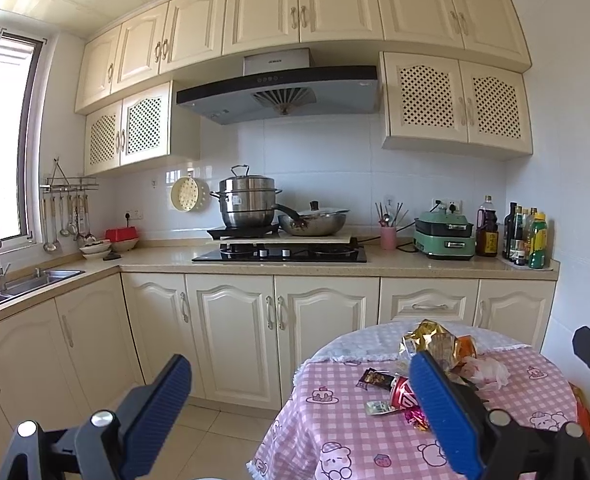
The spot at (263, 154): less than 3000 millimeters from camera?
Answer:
yes
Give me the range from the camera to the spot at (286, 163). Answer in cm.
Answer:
roughly 167.1 centimeters
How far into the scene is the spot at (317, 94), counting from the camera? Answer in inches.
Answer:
roughly 50.7 inches
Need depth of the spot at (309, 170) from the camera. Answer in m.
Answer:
roughly 1.647 meters
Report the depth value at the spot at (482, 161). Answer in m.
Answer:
roughly 1.433 meters
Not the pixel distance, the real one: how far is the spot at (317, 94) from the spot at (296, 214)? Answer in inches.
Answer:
roughly 23.6 inches
